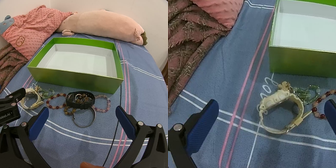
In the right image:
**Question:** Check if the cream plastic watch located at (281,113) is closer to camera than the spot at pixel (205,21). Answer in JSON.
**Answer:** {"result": true}

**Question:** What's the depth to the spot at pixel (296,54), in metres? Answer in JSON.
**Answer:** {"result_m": 0.175}

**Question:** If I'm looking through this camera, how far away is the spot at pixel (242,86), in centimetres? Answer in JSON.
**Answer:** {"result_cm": 23.4}

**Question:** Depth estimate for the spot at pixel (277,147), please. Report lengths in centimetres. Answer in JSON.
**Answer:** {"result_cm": 18.1}

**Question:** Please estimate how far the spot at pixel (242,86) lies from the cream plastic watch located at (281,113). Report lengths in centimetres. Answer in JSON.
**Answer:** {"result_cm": 8.2}

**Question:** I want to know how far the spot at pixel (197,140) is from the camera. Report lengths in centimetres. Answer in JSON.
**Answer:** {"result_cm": 7.9}

